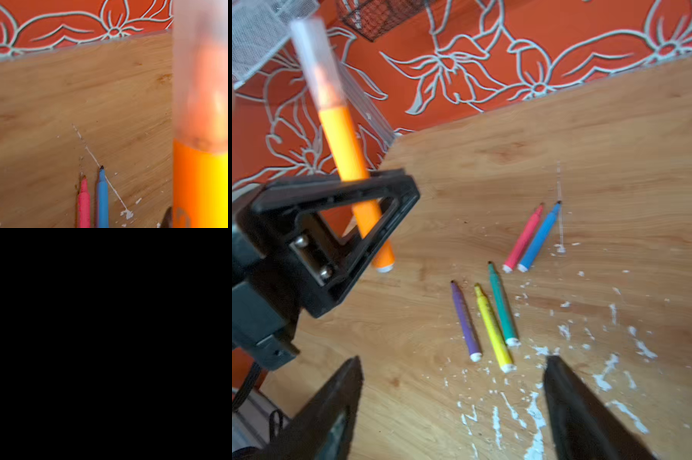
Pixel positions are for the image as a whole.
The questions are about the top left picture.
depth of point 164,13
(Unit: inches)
Approximately 25.5 inches.

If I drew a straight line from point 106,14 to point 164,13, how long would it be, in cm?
Close to 16.3 centimeters.

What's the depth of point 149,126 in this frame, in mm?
It's about 455 millimeters away.

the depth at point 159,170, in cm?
It's roughly 40.1 centimeters from the lens.

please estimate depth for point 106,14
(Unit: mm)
Around 595 millimeters.

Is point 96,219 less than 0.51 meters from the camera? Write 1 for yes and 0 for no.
1

